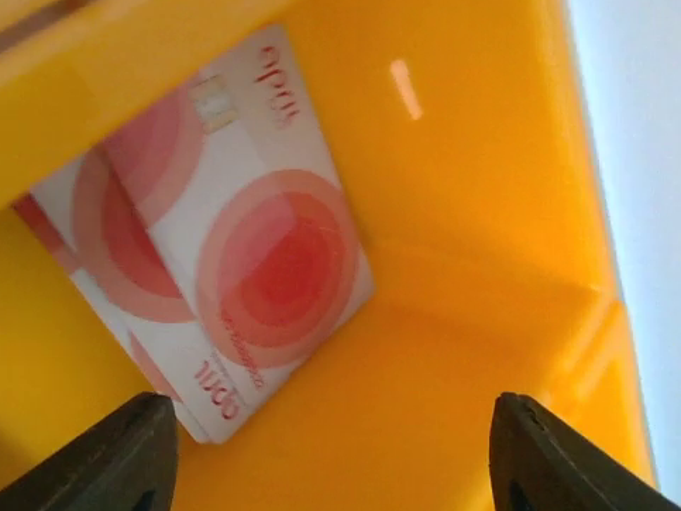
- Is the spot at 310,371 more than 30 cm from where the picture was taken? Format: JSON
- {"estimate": false}
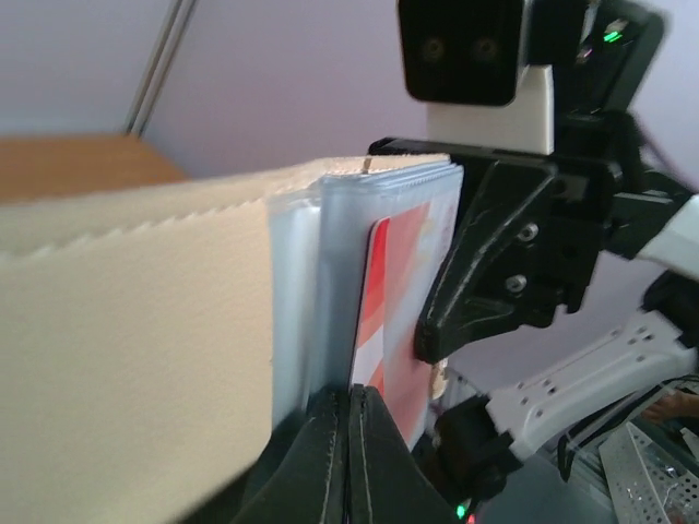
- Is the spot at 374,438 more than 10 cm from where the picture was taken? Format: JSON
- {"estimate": false}
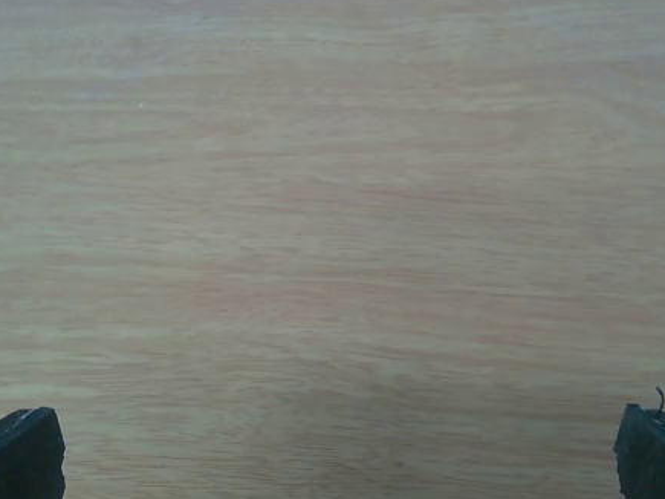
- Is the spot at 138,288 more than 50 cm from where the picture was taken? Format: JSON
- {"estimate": false}
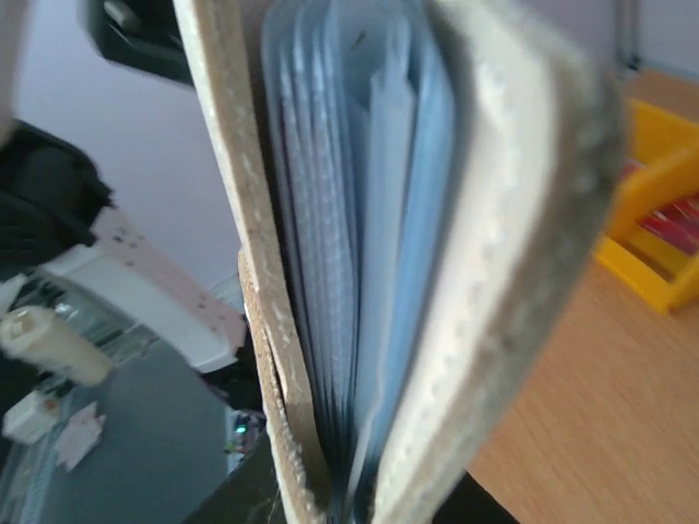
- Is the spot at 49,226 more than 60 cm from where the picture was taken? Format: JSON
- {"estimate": false}
